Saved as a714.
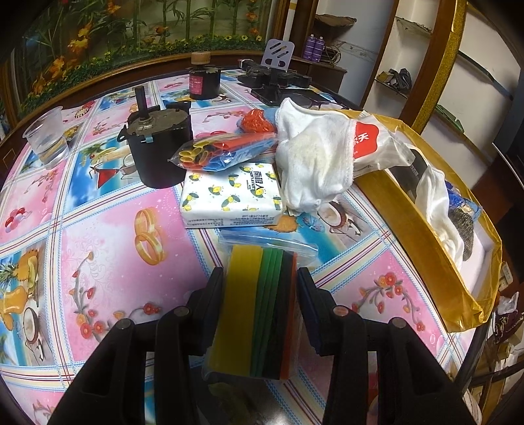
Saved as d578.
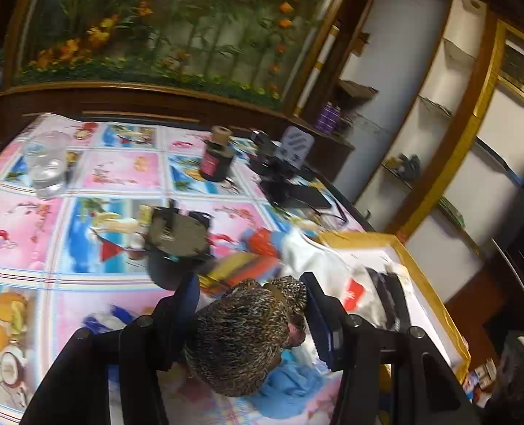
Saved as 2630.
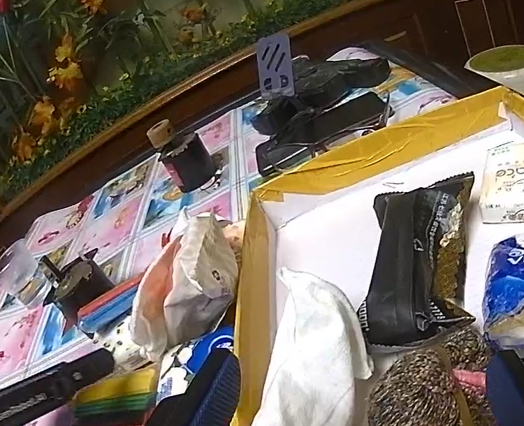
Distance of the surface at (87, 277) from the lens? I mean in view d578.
The depth is 7in.

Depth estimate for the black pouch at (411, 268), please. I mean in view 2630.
Its depth is about 8in.

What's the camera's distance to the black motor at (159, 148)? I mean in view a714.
It's 5in away.

